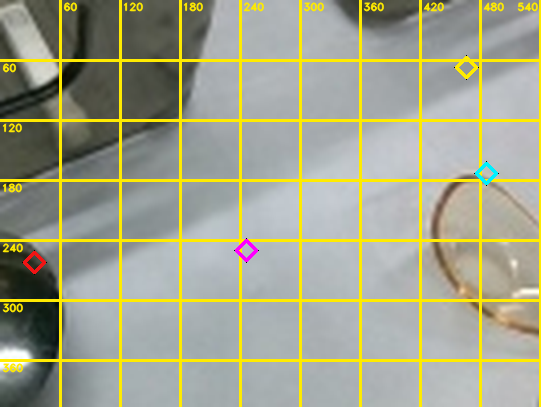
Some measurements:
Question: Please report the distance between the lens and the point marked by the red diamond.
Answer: 17.4 centimeters.

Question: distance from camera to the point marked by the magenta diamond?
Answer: 19.4 centimeters.

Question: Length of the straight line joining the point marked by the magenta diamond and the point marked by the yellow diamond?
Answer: 8.2 centimeters.

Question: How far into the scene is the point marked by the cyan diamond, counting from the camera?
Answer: 22.0 centimeters.

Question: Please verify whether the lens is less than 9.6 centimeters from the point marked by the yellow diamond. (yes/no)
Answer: No.

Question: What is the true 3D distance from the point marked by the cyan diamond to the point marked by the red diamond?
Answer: 11.0 centimeters.

